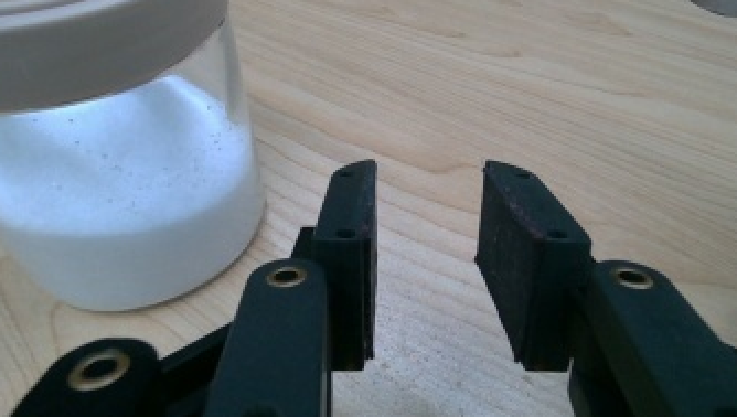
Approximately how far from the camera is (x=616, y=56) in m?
0.25

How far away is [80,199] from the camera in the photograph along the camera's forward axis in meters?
0.11

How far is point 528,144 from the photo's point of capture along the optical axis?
0.20m

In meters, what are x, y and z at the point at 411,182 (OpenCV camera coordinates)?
(0.017, -0.010, 0.187)

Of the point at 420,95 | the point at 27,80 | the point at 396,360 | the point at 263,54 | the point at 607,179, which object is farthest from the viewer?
the point at 263,54

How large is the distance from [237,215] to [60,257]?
0.152 feet

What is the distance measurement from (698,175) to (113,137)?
0.21m

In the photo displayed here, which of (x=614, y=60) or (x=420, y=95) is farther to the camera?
(x=614, y=60)

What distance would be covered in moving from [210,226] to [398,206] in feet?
0.22

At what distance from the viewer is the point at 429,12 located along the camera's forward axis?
282 millimetres

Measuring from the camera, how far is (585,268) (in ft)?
0.24

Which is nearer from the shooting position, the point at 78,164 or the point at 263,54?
the point at 78,164

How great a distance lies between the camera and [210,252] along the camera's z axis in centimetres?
14.7

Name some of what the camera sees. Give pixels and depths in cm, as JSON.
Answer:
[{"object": "jar", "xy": [89, 131], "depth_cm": 10.1}]

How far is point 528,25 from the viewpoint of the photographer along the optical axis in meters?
0.27

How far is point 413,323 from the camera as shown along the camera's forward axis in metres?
0.15

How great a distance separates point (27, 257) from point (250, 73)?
0.440ft

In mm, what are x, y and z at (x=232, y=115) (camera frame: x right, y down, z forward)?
(-37, -26, 133)
